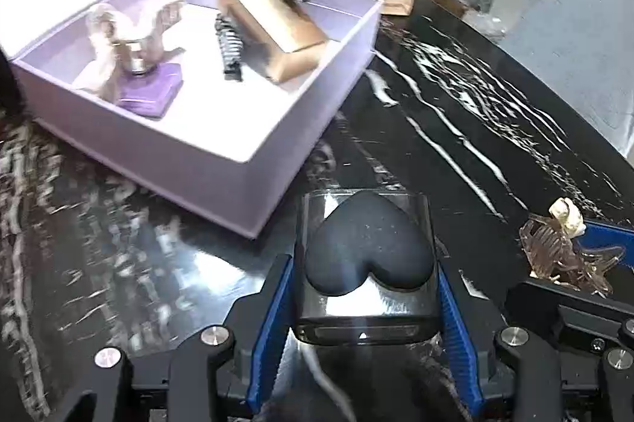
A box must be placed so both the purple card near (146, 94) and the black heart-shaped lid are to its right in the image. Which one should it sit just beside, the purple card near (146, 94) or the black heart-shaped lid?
The purple card.
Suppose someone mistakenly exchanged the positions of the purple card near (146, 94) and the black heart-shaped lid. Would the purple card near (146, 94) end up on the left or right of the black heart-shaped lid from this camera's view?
Right.
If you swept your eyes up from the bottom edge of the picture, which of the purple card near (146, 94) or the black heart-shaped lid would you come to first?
The black heart-shaped lid.
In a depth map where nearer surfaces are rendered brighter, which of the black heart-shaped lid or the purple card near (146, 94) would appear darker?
The purple card.
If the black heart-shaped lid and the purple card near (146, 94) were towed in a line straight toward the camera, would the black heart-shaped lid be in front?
Yes.
